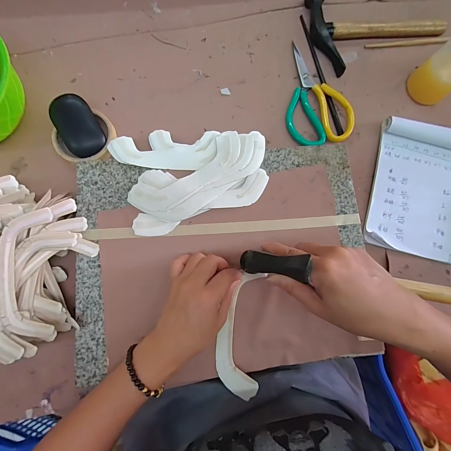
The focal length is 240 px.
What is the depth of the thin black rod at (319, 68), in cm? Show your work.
Edges: (300, 14), (341, 134)
Actual size: about 21.2 cm
Size in the image = sqrt((341 - 300)^2 + (134 - 14)^2) = 127 px
Distance from the camera = focal length * actual size / size in the image = 240 * 21.2 / 127 = 40.1 cm
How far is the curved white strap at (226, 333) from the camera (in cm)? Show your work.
Edges: (243, 272), (235, 395)
Actual size: about 15.8 cm
Size in the image = sqrt((243 - 235)^2 + (395 - 272)^2) = 123 px
Distance from the camera = focal length * actual size / size in the image = 240 * 15.8 / 123 = 30.8 cm
